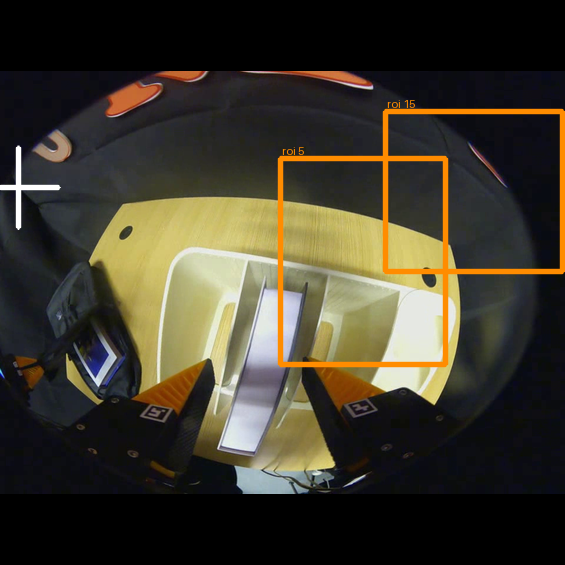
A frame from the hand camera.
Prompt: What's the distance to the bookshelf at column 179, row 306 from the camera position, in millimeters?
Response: about 202 mm

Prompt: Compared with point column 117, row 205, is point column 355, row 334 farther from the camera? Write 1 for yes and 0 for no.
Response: 0

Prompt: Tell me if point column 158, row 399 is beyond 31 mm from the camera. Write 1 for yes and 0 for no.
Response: 1

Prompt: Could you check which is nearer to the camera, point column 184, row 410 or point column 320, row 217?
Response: point column 184, row 410

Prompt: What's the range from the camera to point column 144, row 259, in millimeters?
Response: about 378 mm

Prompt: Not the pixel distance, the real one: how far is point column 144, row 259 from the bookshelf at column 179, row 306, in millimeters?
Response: about 297 mm

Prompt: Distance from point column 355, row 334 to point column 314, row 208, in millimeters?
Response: about 313 mm

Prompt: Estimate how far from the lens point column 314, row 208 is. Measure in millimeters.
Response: about 398 mm

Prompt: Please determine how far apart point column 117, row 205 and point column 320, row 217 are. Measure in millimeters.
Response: about 689 mm

